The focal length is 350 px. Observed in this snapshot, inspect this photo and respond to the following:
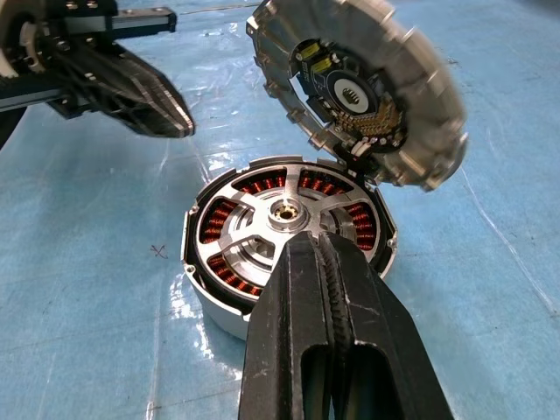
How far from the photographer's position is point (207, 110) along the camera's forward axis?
28.7 centimetres

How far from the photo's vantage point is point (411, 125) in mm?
114

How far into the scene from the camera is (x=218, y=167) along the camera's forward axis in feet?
0.77

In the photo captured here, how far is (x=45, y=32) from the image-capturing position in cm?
15.6

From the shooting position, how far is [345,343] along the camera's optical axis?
6.0 centimetres

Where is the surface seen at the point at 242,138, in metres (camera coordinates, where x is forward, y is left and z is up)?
(0.257, 0.024, 0.053)

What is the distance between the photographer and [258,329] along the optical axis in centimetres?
6.6

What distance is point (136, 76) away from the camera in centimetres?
15.5

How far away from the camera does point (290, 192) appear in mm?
161

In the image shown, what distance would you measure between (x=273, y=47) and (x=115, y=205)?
5.85 inches

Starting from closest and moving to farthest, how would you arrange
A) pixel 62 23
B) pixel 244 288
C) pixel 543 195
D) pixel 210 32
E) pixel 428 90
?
pixel 428 90 < pixel 244 288 < pixel 62 23 < pixel 543 195 < pixel 210 32

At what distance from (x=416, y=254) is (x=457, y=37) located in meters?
0.30

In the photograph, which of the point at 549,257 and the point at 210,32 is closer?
the point at 549,257

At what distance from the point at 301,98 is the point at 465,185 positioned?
128 mm

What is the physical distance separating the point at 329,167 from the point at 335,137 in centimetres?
1.7

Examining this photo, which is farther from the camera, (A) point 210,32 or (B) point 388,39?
(A) point 210,32

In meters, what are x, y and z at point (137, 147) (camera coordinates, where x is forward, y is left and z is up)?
(0.258, 0.103, 0.047)

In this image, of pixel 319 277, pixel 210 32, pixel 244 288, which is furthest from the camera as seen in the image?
pixel 210 32

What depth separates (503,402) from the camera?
0.13 meters

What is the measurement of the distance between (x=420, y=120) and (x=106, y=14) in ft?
0.52

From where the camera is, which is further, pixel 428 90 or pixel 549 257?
pixel 549 257

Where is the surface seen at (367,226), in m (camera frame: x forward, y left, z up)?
(0.146, -0.039, -0.007)

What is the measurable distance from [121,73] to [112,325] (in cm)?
11.8
